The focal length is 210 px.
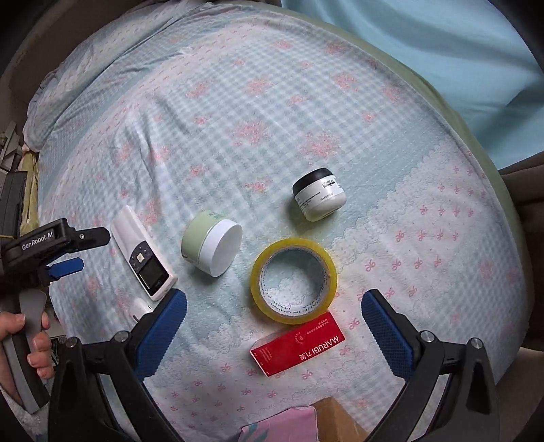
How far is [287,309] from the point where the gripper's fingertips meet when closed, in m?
0.118

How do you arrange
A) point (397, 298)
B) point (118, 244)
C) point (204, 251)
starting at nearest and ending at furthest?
point (204, 251)
point (397, 298)
point (118, 244)

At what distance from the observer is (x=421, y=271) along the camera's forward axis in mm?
226

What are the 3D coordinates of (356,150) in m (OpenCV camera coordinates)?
(0.117, -0.113, 0.259)

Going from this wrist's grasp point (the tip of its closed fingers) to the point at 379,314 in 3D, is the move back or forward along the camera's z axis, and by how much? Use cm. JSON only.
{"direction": "back", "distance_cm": 3.9}

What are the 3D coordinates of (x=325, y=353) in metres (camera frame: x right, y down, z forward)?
(0.068, 0.156, 0.228)

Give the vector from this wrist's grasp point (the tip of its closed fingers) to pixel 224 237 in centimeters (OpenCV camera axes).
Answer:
(-5.0, -3.1, 7.8)

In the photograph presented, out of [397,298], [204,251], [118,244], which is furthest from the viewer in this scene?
[118,244]

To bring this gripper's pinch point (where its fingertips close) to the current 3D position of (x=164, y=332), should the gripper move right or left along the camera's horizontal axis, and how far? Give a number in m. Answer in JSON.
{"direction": "left", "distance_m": 0.054}

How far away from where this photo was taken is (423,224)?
0.768ft

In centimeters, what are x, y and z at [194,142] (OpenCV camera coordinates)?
(-12.0, -13.6, 28.5)

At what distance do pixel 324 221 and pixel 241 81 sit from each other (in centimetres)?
28.0

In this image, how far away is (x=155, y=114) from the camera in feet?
1.002

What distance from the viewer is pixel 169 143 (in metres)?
0.290

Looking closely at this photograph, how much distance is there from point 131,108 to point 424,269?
61.4 centimetres

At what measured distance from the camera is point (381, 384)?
0.677 ft

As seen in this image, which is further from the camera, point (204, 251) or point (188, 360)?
point (188, 360)

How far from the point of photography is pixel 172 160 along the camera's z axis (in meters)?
0.285

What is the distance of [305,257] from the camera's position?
250 mm

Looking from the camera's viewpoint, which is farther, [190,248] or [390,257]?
[390,257]

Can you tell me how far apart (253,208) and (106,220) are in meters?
0.273

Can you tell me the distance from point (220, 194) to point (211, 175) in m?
0.032

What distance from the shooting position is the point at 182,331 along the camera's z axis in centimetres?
25.0

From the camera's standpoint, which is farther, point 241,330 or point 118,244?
point 118,244

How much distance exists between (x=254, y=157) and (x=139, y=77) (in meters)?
0.436

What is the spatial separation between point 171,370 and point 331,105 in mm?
482

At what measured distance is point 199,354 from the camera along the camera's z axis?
9.57 inches
